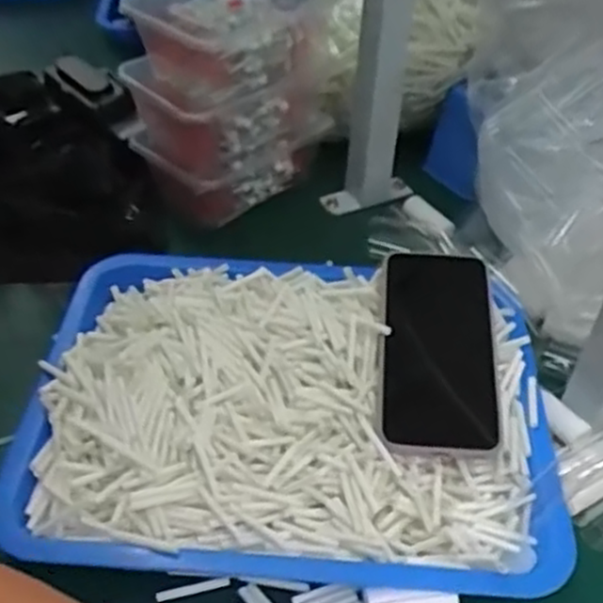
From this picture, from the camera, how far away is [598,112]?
0.528m

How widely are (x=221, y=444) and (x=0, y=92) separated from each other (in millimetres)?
429

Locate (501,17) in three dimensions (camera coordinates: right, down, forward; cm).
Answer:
(15.5, -22.0, 58.9)

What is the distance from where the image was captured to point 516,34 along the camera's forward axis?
593 mm

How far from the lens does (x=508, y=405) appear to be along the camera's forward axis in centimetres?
49.1

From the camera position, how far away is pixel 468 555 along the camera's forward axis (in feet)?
1.367

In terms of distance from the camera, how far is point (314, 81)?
2.122 ft

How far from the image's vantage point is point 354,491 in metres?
0.446

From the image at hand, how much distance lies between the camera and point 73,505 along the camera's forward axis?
0.424m

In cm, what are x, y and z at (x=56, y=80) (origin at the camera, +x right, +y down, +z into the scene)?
(-21.9, -19.8, 68.5)

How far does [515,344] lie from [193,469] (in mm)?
229

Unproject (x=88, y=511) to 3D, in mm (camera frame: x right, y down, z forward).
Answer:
(-120, 118, 425)

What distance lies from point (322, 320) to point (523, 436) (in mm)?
151

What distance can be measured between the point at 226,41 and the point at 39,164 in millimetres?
195

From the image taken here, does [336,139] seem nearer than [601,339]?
No

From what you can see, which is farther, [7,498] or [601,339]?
[601,339]

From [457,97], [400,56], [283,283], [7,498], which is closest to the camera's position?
[7,498]

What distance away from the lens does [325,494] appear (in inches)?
17.64

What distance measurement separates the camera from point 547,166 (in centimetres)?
53.8

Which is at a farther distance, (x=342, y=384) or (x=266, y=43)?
(x=266, y=43)

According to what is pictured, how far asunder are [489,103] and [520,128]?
0.066m

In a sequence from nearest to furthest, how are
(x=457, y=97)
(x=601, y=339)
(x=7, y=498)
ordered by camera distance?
(x=7, y=498) < (x=601, y=339) < (x=457, y=97)

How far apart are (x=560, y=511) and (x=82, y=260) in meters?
0.380
